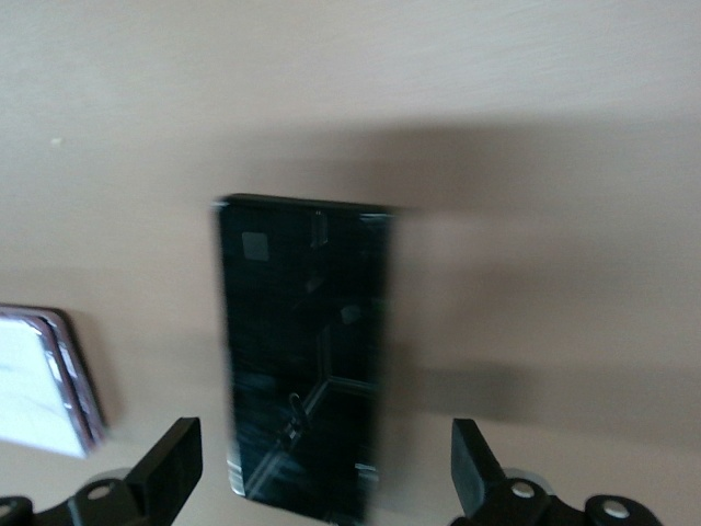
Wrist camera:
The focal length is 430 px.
- Out of the pale phone seen at [38, 384] and the long black phone seen at [305, 355], which is closer to the end effector? Use a full sentence.
- Among the pale phone seen at [38, 384] and the long black phone seen at [305, 355], the end effector's fingertips are closer to the long black phone.
